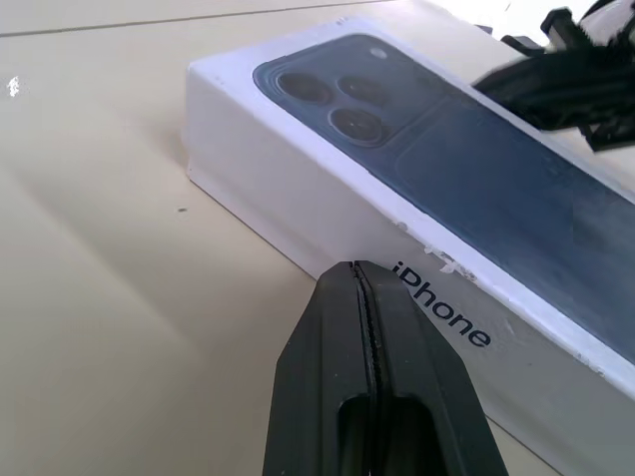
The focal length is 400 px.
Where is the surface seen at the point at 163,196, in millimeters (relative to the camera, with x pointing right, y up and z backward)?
(-50, 14, -129)

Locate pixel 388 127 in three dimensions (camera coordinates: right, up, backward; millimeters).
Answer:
(21, 32, -115)

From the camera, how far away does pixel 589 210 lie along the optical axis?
0.124m

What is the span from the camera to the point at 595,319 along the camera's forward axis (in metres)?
0.089

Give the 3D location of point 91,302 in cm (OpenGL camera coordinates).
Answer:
(-5.6, -1.6, -9.7)

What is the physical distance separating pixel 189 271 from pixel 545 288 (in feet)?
0.302

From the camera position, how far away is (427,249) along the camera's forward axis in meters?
0.090

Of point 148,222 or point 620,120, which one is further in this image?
point 620,120

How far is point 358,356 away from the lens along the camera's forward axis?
0.206ft

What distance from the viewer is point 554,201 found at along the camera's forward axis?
4.70 inches

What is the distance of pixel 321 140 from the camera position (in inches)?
3.97

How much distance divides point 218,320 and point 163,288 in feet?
0.057

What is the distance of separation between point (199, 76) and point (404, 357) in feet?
0.297

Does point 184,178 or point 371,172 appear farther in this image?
point 184,178

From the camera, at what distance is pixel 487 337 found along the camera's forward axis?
0.305 feet

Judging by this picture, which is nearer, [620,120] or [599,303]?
[599,303]

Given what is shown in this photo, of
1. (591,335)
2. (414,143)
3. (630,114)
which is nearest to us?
(591,335)

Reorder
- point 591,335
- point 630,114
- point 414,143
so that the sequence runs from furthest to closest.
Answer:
1. point 630,114
2. point 414,143
3. point 591,335

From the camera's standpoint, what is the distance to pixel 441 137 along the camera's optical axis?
12.1 cm

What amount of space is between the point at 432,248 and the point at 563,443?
0.205ft

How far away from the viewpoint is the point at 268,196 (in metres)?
0.114
